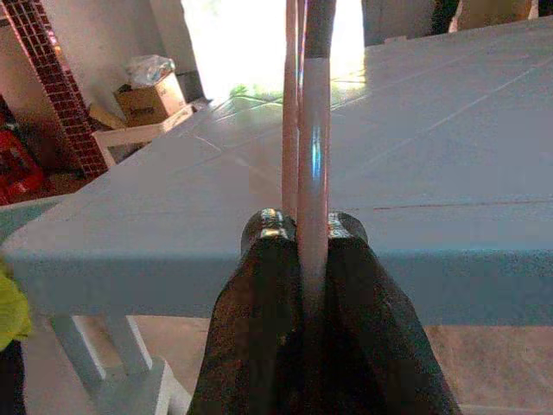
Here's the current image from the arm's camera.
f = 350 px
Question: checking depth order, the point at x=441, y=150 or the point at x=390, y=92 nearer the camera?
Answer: the point at x=441, y=150

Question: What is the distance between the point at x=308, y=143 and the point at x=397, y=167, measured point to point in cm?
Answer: 14.6 cm

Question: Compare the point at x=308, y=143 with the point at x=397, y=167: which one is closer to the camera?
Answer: the point at x=308, y=143

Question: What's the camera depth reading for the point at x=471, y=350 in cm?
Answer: 87.4 cm

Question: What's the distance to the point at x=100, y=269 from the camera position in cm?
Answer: 17.6 cm

